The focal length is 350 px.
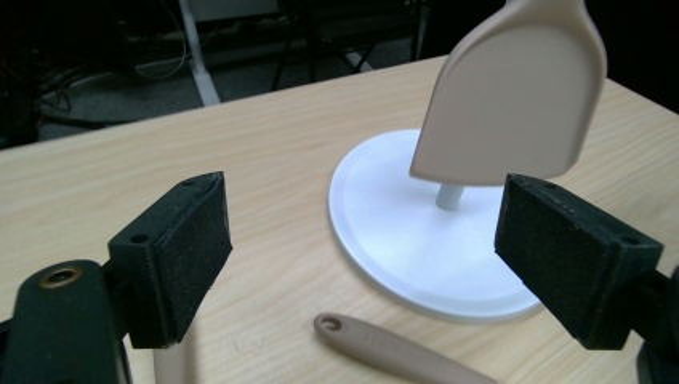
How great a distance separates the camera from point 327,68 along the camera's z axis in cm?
173.8

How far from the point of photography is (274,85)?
5.039ft

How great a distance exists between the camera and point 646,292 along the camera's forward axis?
0.066 m

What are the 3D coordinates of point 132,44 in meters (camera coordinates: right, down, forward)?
(-1.084, -0.777, 1.803)

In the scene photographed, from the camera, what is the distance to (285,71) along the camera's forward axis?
66.54 inches

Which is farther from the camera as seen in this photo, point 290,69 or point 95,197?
point 290,69

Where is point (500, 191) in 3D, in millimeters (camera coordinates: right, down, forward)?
(152, -1, 327)

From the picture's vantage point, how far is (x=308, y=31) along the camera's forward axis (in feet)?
3.577

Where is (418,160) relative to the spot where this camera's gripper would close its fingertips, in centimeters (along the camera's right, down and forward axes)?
(3.5, -2.0, 8.7)

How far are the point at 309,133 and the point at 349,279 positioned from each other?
0.181 m

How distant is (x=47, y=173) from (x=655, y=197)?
59.3cm

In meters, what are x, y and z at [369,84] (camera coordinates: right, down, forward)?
(0.040, -0.145, 0.465)

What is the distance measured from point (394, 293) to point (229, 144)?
227 mm

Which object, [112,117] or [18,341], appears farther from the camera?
[112,117]

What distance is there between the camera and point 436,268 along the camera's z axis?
266mm

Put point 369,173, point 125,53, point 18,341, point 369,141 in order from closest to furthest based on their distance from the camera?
point 18,341
point 369,173
point 369,141
point 125,53

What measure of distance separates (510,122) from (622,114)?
0.388 metres

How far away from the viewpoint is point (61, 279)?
0.209ft

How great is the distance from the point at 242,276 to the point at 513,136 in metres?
0.207

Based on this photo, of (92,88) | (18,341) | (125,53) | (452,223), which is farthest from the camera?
(92,88)

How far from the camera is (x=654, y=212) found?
0.336m

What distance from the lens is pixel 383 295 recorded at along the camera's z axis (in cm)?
25.8

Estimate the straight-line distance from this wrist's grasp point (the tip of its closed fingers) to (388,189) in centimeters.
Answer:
21.0

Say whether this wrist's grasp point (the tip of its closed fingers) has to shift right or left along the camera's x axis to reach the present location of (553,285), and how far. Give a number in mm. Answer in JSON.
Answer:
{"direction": "right", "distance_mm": 41}

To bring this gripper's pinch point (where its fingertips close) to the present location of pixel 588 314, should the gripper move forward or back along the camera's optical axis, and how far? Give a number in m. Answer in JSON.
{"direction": "back", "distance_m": 0.040}

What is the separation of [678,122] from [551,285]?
54.7cm

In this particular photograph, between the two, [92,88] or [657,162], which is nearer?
[657,162]
